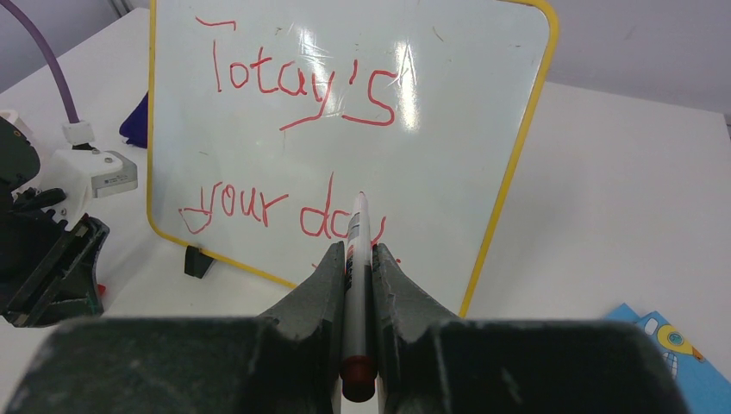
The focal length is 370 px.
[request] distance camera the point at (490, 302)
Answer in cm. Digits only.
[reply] 37.8
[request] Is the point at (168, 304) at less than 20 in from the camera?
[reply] yep
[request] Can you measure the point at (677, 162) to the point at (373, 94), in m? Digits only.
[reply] 0.447
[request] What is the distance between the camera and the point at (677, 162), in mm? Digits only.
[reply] 485
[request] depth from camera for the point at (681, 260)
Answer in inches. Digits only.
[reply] 15.7
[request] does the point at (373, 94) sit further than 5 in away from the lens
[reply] yep
